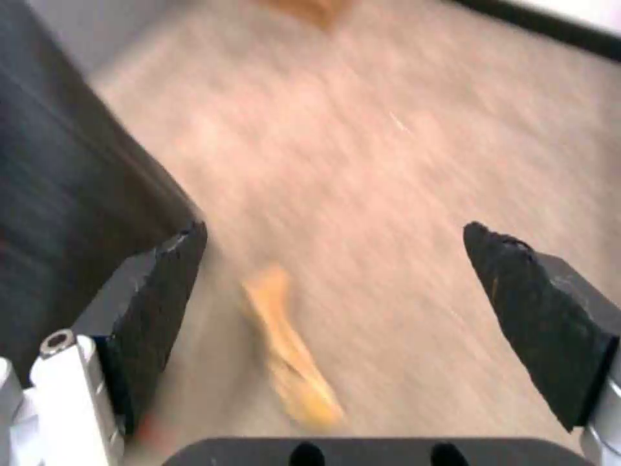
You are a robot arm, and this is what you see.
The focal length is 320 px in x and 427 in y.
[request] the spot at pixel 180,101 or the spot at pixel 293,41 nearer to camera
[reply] spot at pixel 180,101
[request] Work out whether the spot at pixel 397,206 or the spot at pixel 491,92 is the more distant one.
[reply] spot at pixel 491,92
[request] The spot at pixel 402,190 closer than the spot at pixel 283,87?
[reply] Yes.
